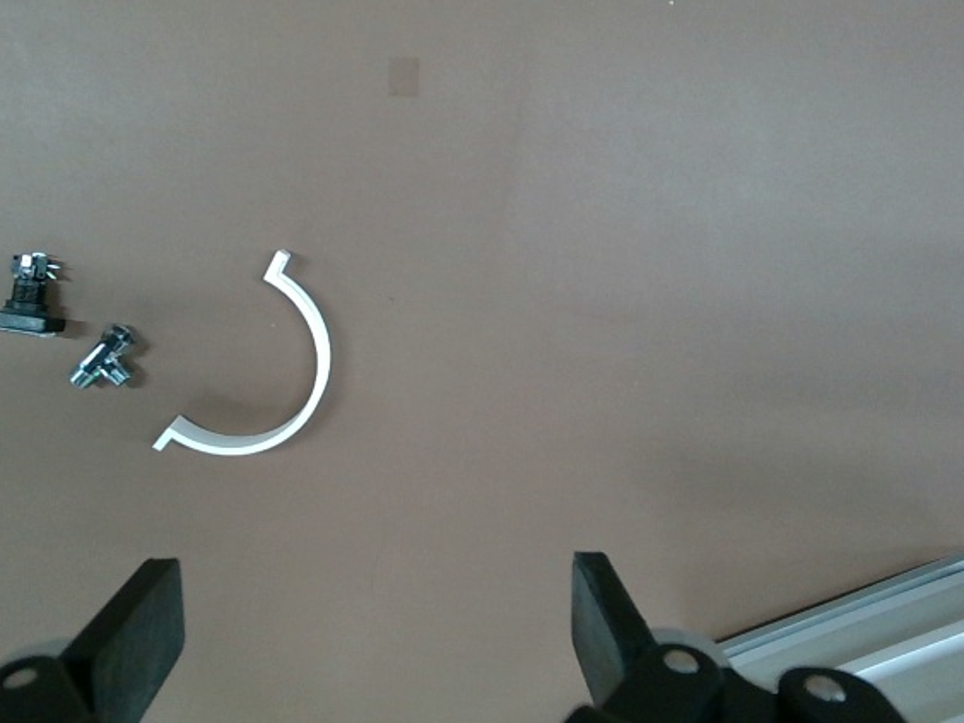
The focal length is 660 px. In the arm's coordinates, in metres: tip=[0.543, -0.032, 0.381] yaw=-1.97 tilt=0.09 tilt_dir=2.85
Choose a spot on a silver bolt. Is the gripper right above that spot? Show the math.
Silver bolt: pixel (821, 687)
Where the gripper would land: (405, 315)
Gap right in the picture: about 0.068 m
Gap up in the picture: about 0.019 m (as if seen from straight overhead; perspective puts the point's pixel below the landing spot)
Picture right, in the arm's axes = (cos(yaw), sin(yaw)) = (cos(-1.97), sin(-1.97)) = (-0.389, -0.921)
Picture up, in the arm's axes = (-sin(yaw), cos(yaw)) = (0.921, -0.389)
Move = gap right * picture right + gap up * picture up = 0.068 * (-0.389, -0.921) + 0.019 * (0.921, -0.389) = (-0.009, -0.070) m
Goal = tip + move = (0.543, -0.032) + (-0.009, -0.070) = (0.534, -0.102) m
Distance to move = sqrt((-0.009)^2 + (-0.070)^2) = 0.071 m
Lined up (within 0.02 m)? 0.071 >= 0.02, so no
